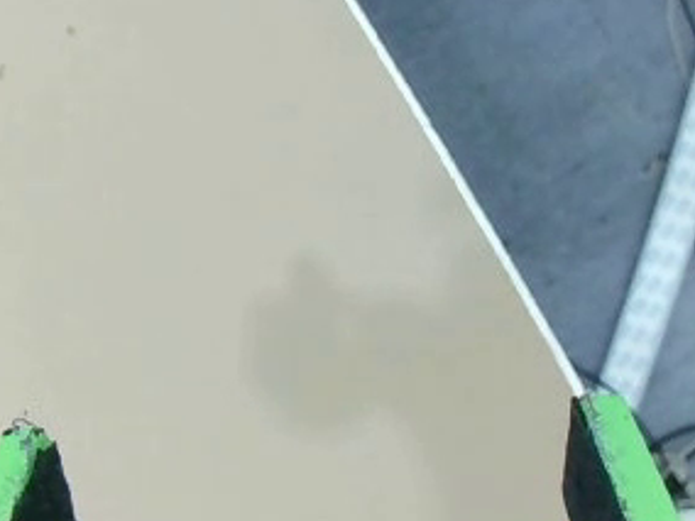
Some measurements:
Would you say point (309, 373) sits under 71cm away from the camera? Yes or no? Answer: yes
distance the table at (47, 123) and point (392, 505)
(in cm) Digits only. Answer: 19.5
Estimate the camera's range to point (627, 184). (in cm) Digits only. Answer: 98.3
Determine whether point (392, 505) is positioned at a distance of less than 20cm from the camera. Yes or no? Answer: no
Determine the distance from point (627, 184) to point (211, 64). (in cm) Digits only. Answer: 75.7
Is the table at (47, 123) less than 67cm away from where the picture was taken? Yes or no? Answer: yes
